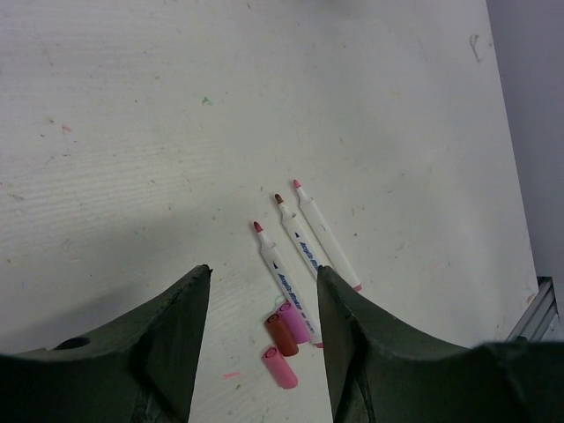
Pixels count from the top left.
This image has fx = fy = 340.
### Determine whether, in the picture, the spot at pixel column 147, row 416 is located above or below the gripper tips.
below

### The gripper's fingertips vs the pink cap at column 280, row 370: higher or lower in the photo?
higher

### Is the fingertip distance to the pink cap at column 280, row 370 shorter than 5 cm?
no

